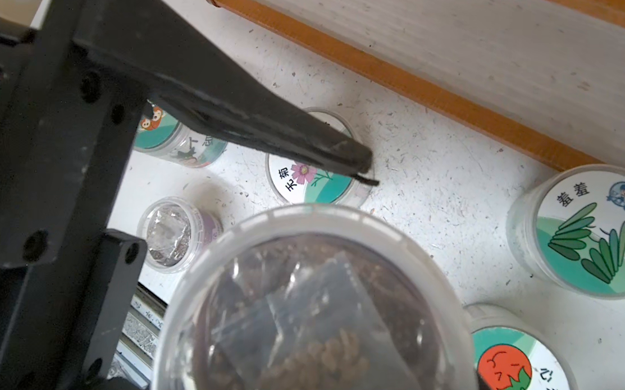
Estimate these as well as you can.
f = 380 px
Is the spot at pixel (13, 319) further back in the scene than the spot at pixel (608, 326)? Reply YES or NO.
NO

Please tell me whether the spot at pixel (9, 48) or the spot at pixel (433, 162) is farther from the camera.
The spot at pixel (433, 162)

Work out how much farther the spot at pixel (287, 73) lies from the camera than the spot at pixel (94, 28) does. Roughly is fine.
338 mm

The spot at pixel (227, 254) — depth? Roughly is fine.
87 mm

I want to know how far the spot at pixel (287, 73) is from the spot at pixel (227, 254). Roughly is fine.
366 mm

